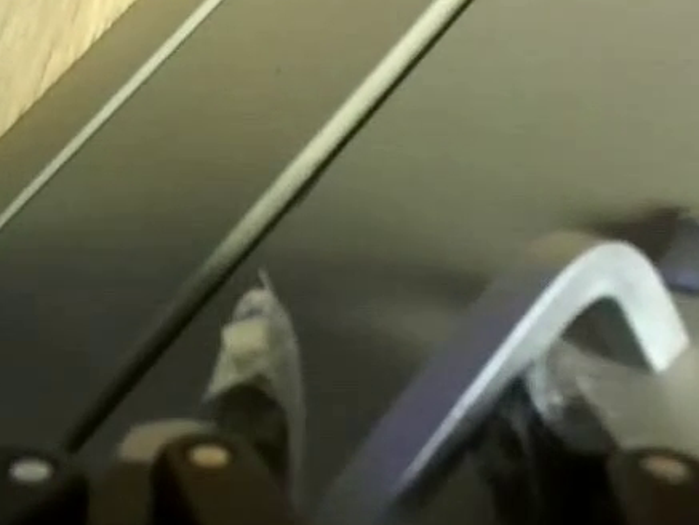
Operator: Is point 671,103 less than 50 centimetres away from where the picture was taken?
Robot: Yes
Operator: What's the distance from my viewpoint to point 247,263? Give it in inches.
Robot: Roughly 9.9 inches
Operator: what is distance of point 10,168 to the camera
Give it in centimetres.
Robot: Roughly 32.8 centimetres
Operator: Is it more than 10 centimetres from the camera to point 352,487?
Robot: Yes
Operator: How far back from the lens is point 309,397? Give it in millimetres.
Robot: Roughly 214 millimetres
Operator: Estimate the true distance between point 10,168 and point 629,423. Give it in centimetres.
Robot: Roughly 20.7 centimetres
